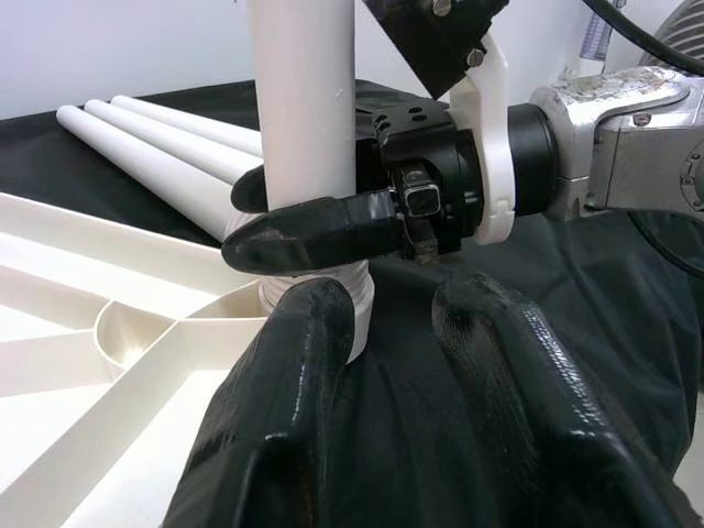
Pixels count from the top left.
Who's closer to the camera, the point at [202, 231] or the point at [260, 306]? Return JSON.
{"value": "point at [260, 306]"}
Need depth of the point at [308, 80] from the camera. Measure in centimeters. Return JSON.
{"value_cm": 14.8}
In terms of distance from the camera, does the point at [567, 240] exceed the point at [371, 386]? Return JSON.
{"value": true}
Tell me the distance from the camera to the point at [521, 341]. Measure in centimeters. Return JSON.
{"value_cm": 6.7}
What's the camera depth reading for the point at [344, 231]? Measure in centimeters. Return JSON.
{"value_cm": 15.8}
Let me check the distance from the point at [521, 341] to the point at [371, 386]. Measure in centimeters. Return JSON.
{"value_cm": 13.6}
